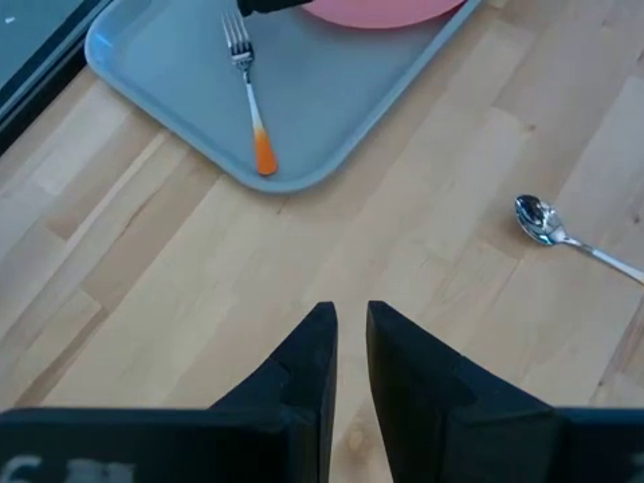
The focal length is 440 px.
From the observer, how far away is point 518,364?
1.166 ft

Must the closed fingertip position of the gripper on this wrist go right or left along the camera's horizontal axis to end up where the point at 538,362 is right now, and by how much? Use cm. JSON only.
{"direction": "right", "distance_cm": 16.9}

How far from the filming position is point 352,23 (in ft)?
1.55

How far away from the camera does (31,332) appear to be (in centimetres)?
39.7

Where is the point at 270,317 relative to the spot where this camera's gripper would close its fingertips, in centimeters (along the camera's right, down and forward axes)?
(-5.2, 4.7, 27.5)

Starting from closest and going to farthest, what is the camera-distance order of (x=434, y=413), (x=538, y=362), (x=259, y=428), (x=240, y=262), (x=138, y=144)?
(x=259, y=428), (x=434, y=413), (x=538, y=362), (x=240, y=262), (x=138, y=144)

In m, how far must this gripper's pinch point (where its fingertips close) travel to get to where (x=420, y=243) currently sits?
0.30

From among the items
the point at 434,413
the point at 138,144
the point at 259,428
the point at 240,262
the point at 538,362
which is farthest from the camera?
the point at 138,144

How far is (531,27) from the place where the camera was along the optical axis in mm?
464

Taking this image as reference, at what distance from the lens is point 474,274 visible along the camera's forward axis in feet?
1.25

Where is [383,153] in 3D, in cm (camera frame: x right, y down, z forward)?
(5.9, -8.6, 42.9)

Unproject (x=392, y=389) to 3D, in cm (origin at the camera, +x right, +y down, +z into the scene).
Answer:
(1.3, 2.8, 8.1)

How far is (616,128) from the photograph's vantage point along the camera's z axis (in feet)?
1.37

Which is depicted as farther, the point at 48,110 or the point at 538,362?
the point at 48,110

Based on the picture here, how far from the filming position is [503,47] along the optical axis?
1.505 feet

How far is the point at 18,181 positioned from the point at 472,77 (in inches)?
19.43

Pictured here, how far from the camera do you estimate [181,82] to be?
1.572ft

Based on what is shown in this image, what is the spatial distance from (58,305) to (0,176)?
17.4 centimetres

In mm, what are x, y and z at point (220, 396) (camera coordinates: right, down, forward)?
(-87, 132, 365)

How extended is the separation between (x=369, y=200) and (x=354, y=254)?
5.5 centimetres

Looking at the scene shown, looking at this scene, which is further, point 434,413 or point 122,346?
point 122,346

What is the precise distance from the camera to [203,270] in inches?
15.91

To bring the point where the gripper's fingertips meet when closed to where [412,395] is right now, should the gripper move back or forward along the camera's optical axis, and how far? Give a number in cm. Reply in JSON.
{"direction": "back", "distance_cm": 3.9}

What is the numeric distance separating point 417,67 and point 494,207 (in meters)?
0.16

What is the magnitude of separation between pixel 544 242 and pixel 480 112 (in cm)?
14.4

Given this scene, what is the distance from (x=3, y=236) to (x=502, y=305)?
489 millimetres

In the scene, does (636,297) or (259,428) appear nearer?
(259,428)
